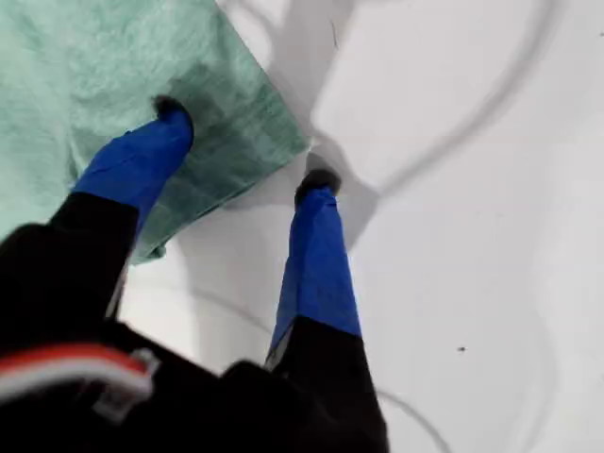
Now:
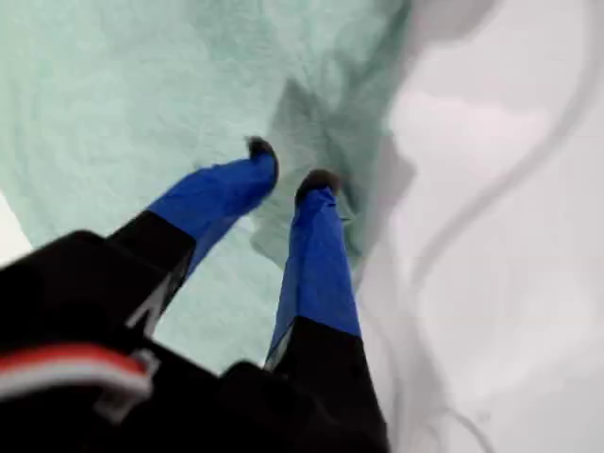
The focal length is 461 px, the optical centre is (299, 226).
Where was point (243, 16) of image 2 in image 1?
out of view
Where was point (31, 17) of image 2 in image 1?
out of view
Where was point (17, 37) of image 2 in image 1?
out of view
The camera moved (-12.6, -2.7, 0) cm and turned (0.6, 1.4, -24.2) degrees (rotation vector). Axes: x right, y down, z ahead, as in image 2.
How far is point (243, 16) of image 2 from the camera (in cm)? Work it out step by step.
Match in image 1: out of view, so can't triangulate
Depth by eye ≈ 22.3 cm
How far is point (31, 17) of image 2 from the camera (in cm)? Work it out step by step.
Match in image 1: out of view, so can't triangulate
Depth by eye ≈ 29.4 cm
